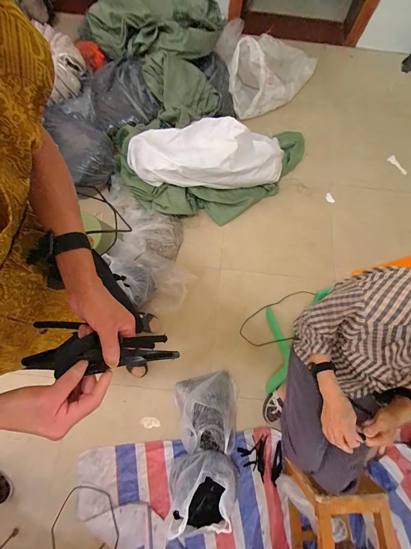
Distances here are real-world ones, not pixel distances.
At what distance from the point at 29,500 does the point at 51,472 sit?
12.2cm

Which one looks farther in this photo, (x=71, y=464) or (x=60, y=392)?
(x=71, y=464)

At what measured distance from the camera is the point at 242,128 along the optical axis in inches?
46.43

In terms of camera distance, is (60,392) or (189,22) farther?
(189,22)

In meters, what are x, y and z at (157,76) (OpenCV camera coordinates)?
(-0.254, -1.036, 1.292)

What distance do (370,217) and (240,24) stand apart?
141.4 cm

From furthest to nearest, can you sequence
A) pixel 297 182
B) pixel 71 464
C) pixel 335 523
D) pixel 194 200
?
pixel 297 182 > pixel 194 200 > pixel 71 464 > pixel 335 523

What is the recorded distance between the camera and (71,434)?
1048mm

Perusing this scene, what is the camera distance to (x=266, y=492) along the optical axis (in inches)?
39.24

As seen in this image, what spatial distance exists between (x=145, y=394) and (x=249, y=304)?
2.101 ft

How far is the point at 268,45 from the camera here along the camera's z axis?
5.858 feet

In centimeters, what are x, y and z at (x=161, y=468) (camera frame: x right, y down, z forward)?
(-18.1, 80.4, 102.4)

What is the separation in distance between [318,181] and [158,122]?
1.016 meters

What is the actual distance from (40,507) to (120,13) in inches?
94.18

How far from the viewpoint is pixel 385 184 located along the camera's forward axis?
1423 millimetres

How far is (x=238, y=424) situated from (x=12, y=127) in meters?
1.224

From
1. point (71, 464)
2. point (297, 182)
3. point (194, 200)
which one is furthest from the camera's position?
point (297, 182)

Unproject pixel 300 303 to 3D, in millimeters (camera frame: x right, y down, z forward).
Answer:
(470, 143, 1218)

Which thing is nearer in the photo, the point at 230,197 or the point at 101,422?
the point at 101,422

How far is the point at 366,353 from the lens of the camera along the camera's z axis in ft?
1.987

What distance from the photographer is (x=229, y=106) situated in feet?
4.761

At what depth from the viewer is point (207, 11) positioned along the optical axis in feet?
4.593

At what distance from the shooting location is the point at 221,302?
4.133 ft
